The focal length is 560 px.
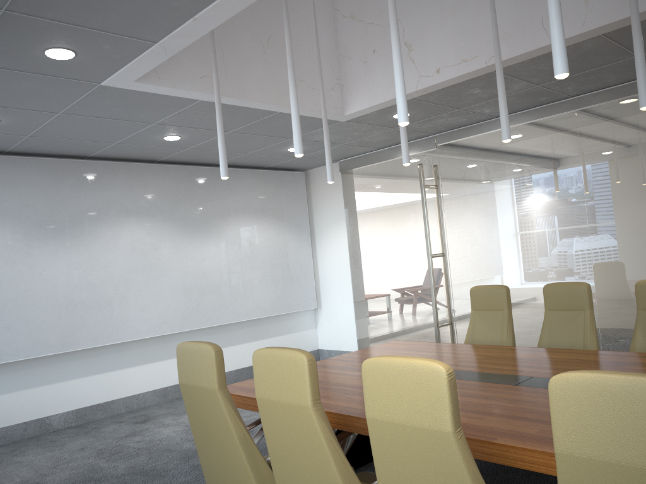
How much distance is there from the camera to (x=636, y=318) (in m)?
4.76

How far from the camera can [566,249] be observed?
22.8 feet

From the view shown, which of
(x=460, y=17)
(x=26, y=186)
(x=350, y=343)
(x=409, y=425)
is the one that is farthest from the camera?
(x=350, y=343)

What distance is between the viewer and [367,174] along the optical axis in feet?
30.2

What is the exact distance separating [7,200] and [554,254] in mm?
6752

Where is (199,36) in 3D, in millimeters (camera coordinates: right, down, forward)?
(-877, -1460, 3979)

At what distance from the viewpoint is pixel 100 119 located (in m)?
5.83

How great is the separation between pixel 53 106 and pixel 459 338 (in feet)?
19.6

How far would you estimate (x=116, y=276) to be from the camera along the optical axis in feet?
24.8

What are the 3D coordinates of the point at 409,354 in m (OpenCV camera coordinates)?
(0.79, 1.02, 5.09)

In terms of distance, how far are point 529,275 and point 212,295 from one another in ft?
15.1

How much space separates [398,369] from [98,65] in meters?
3.50

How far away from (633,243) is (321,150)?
442cm

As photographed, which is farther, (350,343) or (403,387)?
(350,343)

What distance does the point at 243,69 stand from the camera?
5.60 meters

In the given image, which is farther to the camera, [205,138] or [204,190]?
[204,190]

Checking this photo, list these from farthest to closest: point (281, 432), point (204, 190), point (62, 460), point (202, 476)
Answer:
point (204, 190) → point (62, 460) → point (202, 476) → point (281, 432)

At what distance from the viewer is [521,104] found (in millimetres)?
6874

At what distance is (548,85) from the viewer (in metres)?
6.14

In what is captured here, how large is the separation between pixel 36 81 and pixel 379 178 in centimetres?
552

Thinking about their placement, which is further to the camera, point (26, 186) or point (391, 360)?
point (26, 186)

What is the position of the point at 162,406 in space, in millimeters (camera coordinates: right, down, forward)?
(-2246, 2299, 7827)

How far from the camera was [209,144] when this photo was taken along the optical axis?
746 cm
